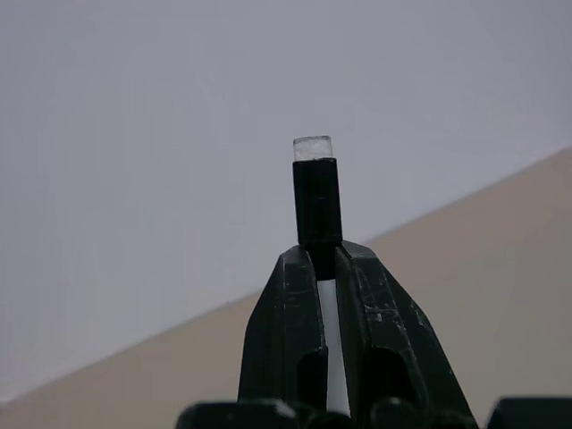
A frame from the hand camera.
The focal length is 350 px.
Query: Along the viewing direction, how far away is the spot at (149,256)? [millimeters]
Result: 563 millimeters.
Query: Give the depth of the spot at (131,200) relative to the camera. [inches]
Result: 21.3 inches.
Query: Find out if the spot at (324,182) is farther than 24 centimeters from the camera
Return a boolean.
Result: False
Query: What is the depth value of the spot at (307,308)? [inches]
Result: 2.6 inches.
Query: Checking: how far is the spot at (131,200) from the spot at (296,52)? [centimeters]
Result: 34.9 centimeters.
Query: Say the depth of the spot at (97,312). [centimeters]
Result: 55.9 centimeters.
